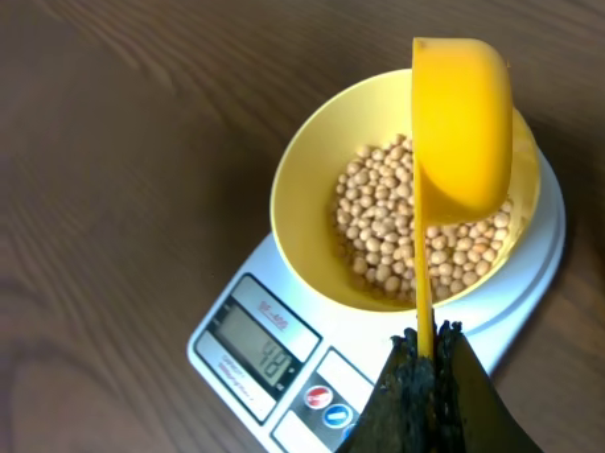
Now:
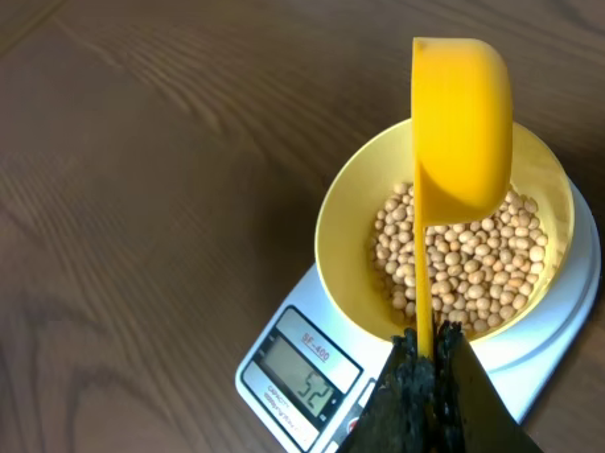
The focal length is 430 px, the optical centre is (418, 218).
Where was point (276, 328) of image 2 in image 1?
[232, 296]
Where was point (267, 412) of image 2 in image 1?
[221, 383]
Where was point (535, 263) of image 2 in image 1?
[499, 229]
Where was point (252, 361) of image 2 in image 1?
[206, 330]
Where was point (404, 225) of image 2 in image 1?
[367, 189]
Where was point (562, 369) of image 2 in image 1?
[523, 336]
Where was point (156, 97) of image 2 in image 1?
[102, 52]
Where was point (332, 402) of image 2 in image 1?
[289, 371]
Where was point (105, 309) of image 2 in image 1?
[45, 278]
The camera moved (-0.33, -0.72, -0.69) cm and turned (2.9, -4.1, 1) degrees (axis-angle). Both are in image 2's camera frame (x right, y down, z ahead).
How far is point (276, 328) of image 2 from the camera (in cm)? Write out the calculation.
Same point in image 1: (232, 296)
Lens distortion: small
Without the rotation = (232, 296) rotated by (-2.9, 4.1, -1) degrees = (267, 319)
Parallax in x = 267 - 276 = -9 px, too small to triangulate
Estimated depth ~ 26.5 cm
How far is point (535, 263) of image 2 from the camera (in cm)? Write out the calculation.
Same point in image 1: (499, 229)
Lens distortion: small
Without the rotation = (499, 229) rotated by (-2.9, 4.1, -1) degrees = (532, 249)
Parallax in y = 249 - 263 = -14 px
Pixels from centre = 249 - 218 = 31 px
Depth = (focal length * move down - pixels from centre * move ahead) / parallax = (430 * (-0.72) - 31 * (-0.69)) / (-14) = (-309.6 - (-21.39)) / (-14) = -288.21 / (-14) = 20.6 cm
